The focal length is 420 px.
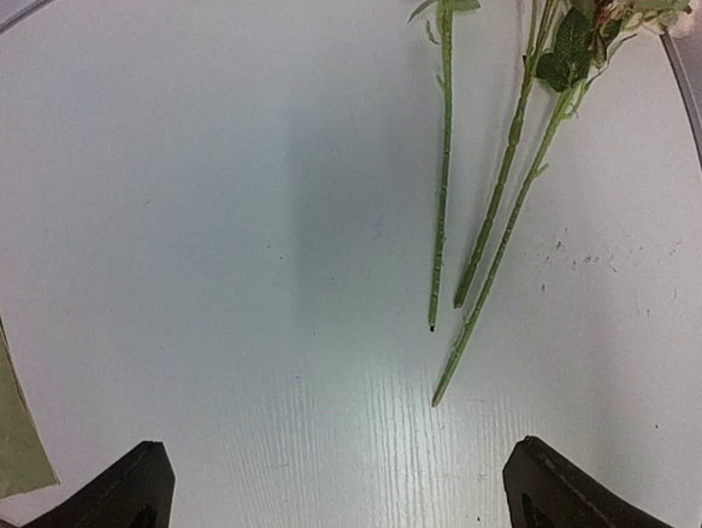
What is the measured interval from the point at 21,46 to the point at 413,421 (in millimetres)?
649

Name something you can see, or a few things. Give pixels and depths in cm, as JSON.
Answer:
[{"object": "flowers", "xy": [564, 60], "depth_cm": 26.1}, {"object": "table", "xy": [204, 273], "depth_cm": 31.8}]

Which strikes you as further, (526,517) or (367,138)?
(367,138)

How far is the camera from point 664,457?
255mm

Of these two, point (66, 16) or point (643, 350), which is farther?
point (66, 16)

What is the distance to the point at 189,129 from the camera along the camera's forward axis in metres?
0.33

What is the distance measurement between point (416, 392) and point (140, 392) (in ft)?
0.77

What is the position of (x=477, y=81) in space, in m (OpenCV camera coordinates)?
(0.101, -0.143, 0.296)

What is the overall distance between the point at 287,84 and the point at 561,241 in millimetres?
249

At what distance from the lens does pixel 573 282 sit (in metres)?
0.28

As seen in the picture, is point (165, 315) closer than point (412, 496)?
No

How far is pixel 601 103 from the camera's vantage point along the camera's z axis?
0.28 metres

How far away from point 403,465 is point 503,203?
209 mm

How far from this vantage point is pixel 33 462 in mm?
337

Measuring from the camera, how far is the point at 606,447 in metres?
0.26

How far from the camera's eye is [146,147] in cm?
33.4

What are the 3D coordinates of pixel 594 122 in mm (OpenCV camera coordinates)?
(196, -112, 281)

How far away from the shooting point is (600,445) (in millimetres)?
265
